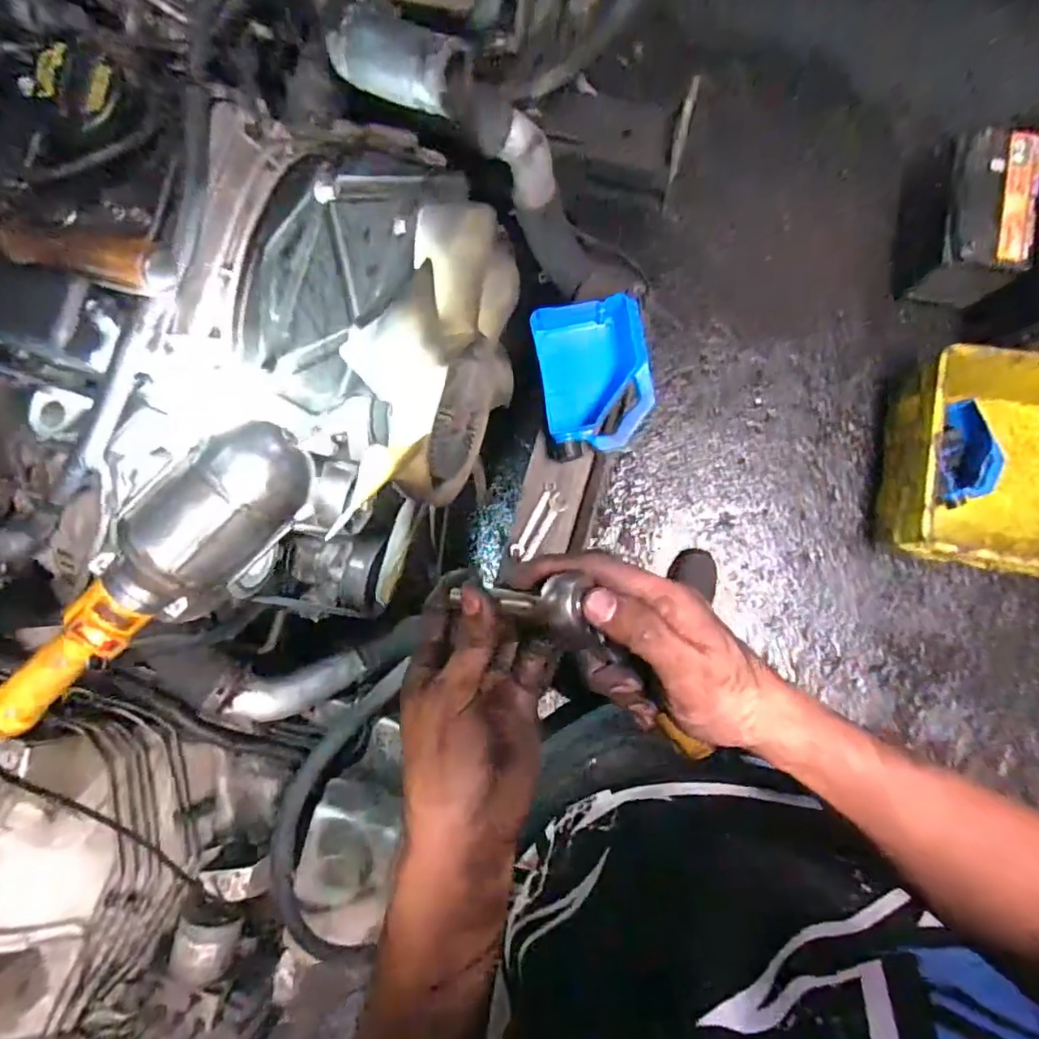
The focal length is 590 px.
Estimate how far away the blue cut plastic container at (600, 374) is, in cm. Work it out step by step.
Edges: (583, 301), (608, 453)
Real span ≈ 23.1 cm
Span in the image = sqrt((608 - 583)^2 + (453 - 301)^2) = 154 px
Distance from the camera = focal length * real span / span in the image = 590 * 23.1 / 154 = 88.5 cm
